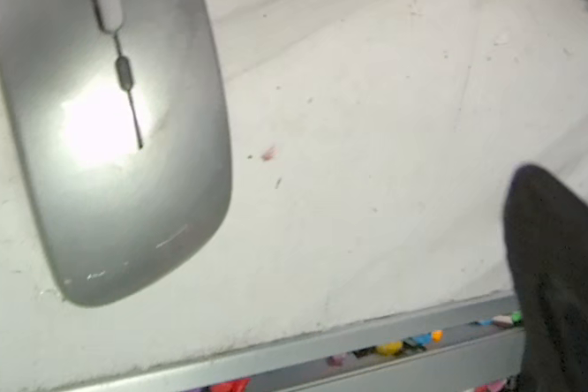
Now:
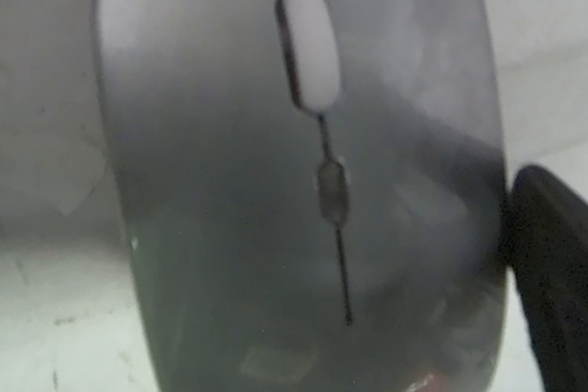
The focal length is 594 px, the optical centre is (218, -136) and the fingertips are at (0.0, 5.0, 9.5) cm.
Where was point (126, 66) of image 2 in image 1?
out of view
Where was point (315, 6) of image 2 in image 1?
out of view
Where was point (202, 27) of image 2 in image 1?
out of view
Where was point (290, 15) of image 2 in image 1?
out of view
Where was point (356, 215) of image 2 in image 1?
[138, 85]
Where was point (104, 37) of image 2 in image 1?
out of view
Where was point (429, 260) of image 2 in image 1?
[182, 107]
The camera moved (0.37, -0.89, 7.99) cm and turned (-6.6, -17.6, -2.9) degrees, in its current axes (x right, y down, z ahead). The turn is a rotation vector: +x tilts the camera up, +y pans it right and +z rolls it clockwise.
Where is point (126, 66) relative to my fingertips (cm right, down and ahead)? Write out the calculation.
Same point in image 1: out of view, so can't triangulate
Depth ~ 8.4 cm
Right of the camera ~ -1.3 cm
Down from the camera ~ 2.7 cm
Offset = (right, down, depth) - fingertips = (-1.3, 2.7, 8.4) - (0.0, 5.0, 9.5) = (-1.3, -2.3, -1.1) cm
Between the fingers? no
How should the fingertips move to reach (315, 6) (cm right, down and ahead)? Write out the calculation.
Same point in image 1: out of view, so can't triangulate
Depth ~ 8.2 cm
Right of the camera ~ 1.3 cm
Down from the camera ~ 1.8 cm
Offset = (right, down, depth) - fingertips = (1.3, 1.8, 8.2) - (0.0, 5.0, 9.5) = (1.3, -3.2, -1.3) cm
Between the fingers? no
